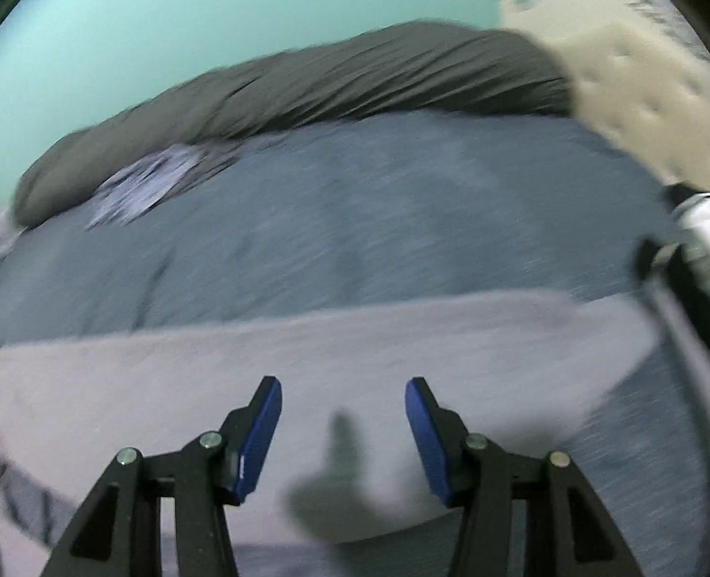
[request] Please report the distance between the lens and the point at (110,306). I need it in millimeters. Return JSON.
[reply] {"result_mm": 262}
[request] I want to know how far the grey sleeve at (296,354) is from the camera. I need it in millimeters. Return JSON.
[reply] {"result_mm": 188}
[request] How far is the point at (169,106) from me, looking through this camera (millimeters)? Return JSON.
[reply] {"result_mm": 521}
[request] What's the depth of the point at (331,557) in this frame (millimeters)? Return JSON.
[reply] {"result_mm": 111}
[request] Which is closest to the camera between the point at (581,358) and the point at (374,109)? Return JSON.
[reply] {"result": "point at (581,358)"}
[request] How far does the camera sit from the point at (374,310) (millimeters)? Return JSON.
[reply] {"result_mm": 200}
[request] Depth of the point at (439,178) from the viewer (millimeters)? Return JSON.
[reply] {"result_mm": 353}
